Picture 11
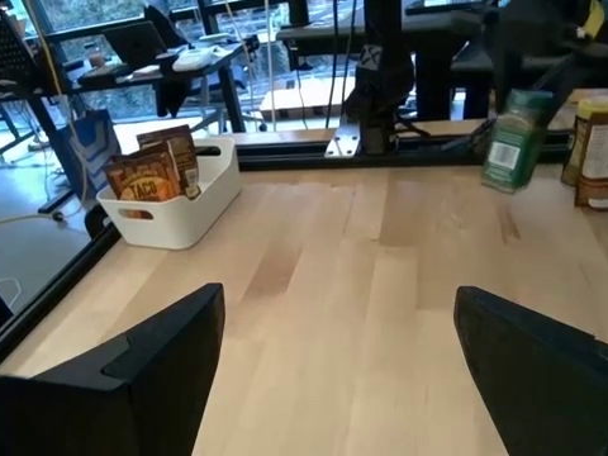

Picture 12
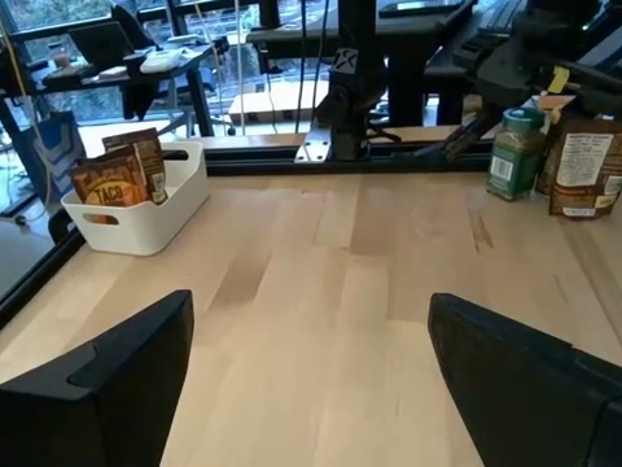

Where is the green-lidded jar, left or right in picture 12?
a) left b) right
b
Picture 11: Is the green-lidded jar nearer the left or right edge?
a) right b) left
a
